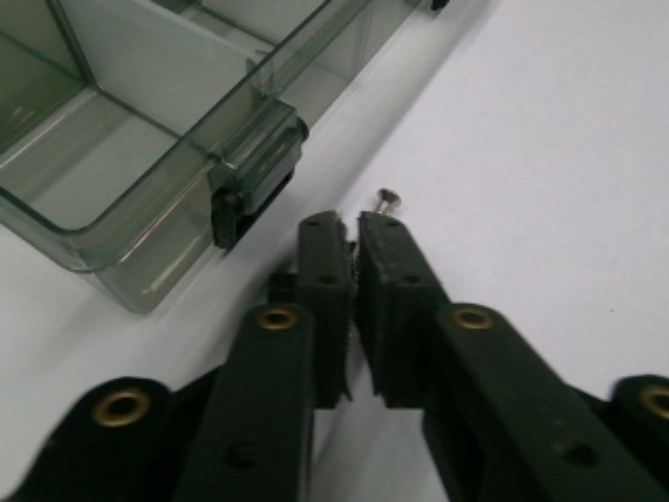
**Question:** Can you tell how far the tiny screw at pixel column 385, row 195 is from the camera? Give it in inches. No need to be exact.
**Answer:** 5

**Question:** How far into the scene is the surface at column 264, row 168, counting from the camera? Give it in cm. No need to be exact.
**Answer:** 9

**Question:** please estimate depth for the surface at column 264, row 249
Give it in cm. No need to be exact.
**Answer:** 11

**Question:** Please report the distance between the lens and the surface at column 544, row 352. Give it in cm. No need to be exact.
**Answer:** 11

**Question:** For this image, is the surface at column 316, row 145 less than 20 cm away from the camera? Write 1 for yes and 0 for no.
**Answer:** 1

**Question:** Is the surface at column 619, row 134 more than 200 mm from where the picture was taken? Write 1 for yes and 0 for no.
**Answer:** 0

